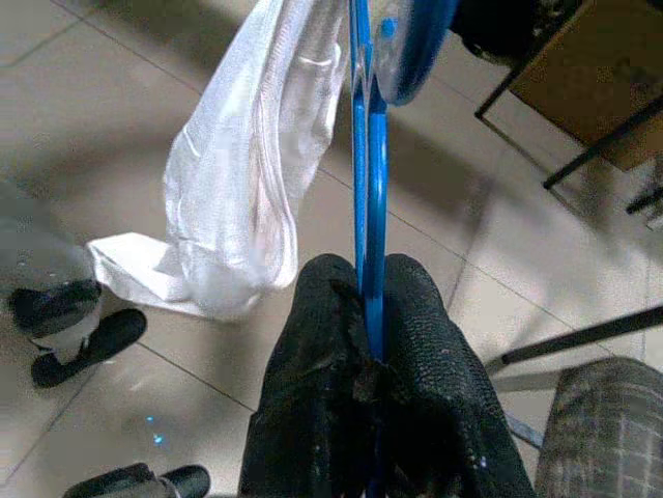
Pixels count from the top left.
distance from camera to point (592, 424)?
about 54.7 cm
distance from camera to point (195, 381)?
about 74.0 cm
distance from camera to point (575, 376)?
about 62.3 cm
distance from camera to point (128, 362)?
about 72.0 cm
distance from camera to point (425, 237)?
about 102.7 cm
